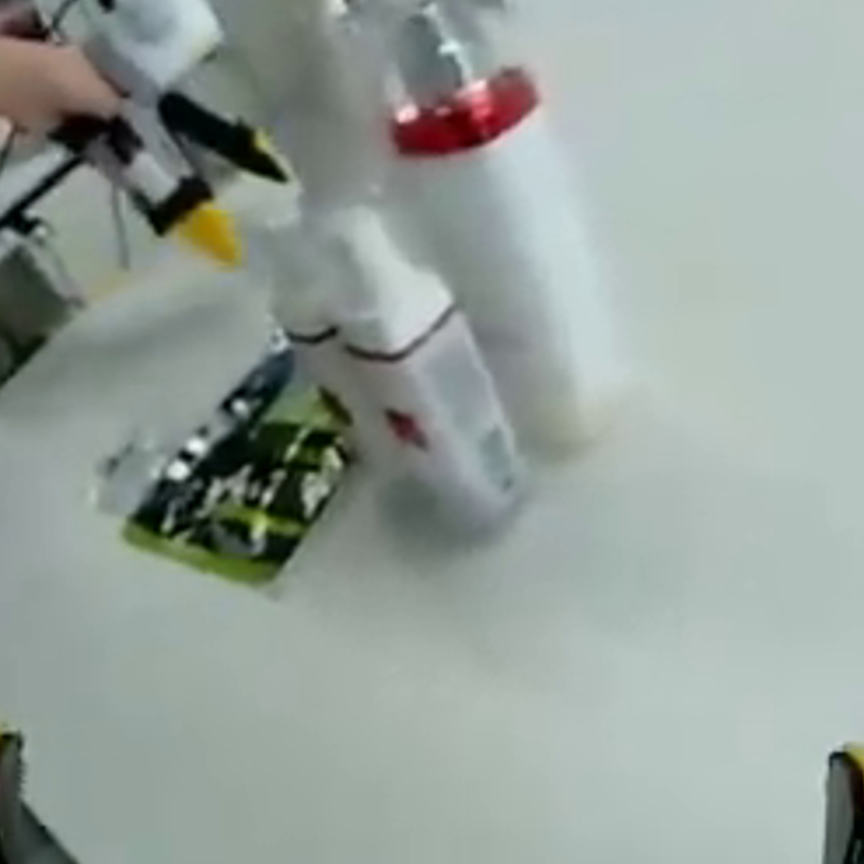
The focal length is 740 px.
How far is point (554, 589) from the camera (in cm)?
21.7
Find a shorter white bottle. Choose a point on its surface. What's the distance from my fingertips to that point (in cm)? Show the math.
Where the fingertips would meet: pixel (460, 707), depth: about 12.8 cm
Shorter white bottle: pixel (418, 376), depth: about 20.4 cm
Ahead = object depth - fingertip depth = 20.4 - 12.8 = 7.6 cm
Right of the fingertips: about -0.6 cm
Down from the fingertips: about -6.4 cm
Total distance = sqrt(ahead^2 + right^2 + down^2) = sqrt(7.6^2 + (-0.6)^2 + (-6.4)^2) = 10.0 cm
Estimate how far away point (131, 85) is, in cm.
41.2
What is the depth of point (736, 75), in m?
0.467
